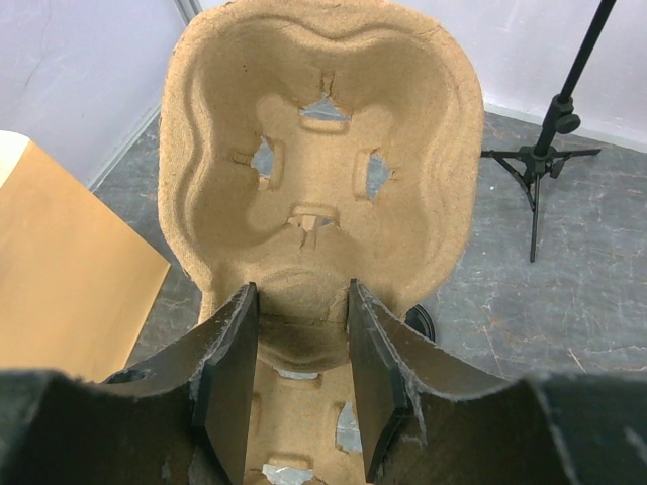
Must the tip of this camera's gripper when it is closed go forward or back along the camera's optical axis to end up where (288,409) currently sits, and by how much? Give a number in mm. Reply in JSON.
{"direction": "forward", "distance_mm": 38}

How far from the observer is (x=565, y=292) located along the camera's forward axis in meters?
0.508

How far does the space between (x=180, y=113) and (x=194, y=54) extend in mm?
19

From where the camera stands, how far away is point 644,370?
459 mm

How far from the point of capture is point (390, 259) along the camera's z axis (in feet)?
0.537

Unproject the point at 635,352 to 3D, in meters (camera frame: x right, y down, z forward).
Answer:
(0.329, 0.116, 0.468)

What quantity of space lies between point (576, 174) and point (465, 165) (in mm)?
521

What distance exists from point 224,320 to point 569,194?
1.885 feet

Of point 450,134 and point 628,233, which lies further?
point 628,233

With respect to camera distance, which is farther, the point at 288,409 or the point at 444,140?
the point at 288,409

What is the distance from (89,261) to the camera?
45.9 centimetres

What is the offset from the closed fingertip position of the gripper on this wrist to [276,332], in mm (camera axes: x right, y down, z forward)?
(-9, 14, 1)

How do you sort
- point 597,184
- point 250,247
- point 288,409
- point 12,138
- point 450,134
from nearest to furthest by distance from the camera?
1. point 450,134
2. point 250,247
3. point 288,409
4. point 12,138
5. point 597,184

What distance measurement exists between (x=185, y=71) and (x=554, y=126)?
1.418ft

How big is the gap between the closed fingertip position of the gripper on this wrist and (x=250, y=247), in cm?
3.1

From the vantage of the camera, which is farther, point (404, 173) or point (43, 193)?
point (43, 193)

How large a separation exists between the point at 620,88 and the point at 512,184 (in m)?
0.169

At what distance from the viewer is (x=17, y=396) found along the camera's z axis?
0.106ft

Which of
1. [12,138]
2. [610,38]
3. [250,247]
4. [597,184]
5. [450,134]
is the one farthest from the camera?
[597,184]

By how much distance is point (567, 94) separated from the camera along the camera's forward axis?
42.9 cm

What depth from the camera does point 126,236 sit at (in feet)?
1.674

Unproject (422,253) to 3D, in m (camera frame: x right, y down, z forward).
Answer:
(0.034, 0.004, 0.151)

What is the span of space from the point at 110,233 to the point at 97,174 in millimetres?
300

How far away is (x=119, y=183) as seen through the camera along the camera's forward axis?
2.286ft

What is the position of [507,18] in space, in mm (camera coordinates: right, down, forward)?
(230, -279, 550)

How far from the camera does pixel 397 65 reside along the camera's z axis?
0.490 ft

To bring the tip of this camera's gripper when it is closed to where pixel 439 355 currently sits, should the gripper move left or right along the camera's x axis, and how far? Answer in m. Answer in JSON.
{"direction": "right", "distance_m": 0.030}
